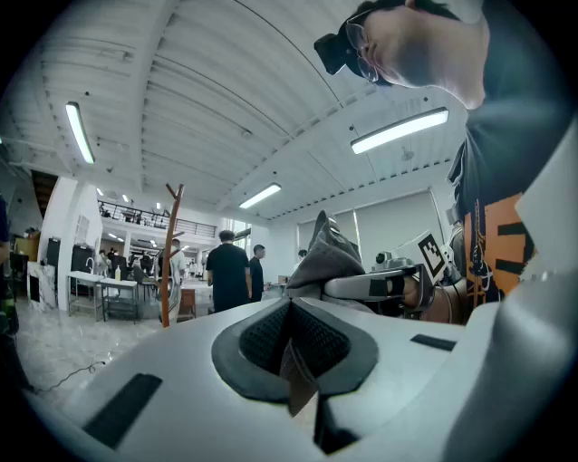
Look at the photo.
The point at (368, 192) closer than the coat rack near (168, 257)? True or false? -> False
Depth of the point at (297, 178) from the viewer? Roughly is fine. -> 258 cm
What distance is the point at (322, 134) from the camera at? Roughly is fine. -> 151 cm
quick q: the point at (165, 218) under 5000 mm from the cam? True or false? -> False
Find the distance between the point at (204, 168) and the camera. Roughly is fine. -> 210 cm
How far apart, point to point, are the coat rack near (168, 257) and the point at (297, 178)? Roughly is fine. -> 245 cm
